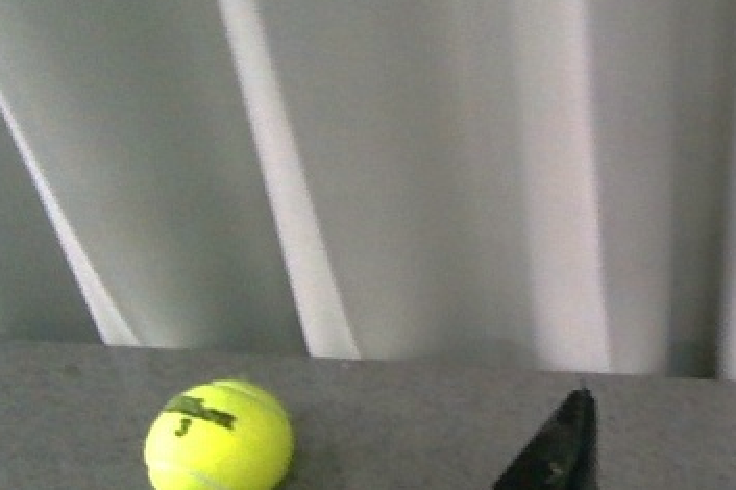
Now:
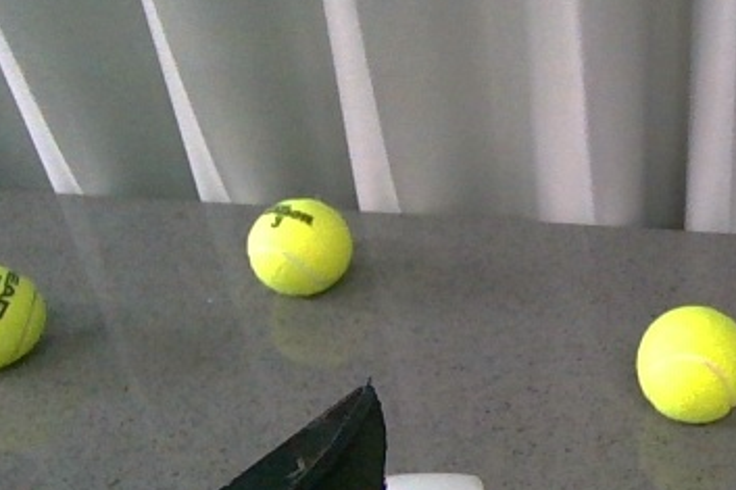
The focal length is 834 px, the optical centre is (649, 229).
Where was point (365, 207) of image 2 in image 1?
[316, 352]
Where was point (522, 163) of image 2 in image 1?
[516, 299]
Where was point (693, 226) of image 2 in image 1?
[735, 372]
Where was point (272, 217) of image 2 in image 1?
[177, 420]
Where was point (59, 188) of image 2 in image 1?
out of view
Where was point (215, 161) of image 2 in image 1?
[116, 303]
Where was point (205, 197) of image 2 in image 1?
[108, 340]
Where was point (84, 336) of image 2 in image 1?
out of view
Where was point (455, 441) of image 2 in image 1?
out of view
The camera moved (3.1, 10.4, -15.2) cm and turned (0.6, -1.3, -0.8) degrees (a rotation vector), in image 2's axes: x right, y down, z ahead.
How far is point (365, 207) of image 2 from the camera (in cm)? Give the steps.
Same point in image 1: (316, 352)
Lens distortion: small
Without the rotation = (316, 352) rotated by (-0.6, 1.3, 0.8) degrees = (336, 355)
Disparity in y = 355 - 207 = 148 px
Pixels from centre = 355 - 229 = 126 px
Depth = (focal length * move down - pixels from centre * move ahead) / disparity = (834 * 10.4 - 126 * (-15.2)) / 148 = (8673.6 - (-1915.2)) / 148 = 10588.8 / 148 = 71.5 cm
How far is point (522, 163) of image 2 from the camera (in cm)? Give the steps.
Same point in image 1: (516, 299)
Lens distortion: small
Without the rotation = (516, 299) rotated by (-0.6, 1.3, 0.8) degrees = (534, 306)
Disparity in y = 306 - 163 = 143 px
Pixels from centre = 306 - 229 = 77 px
Depth = (focal length * move down - pixels from centre * move ahead) / disparity = (834 * 10.4 - 77 * (-15.2)) / 143 = (8673.6 - (-1170.4)) / 143 = 9844 / 143 = 68.8 cm
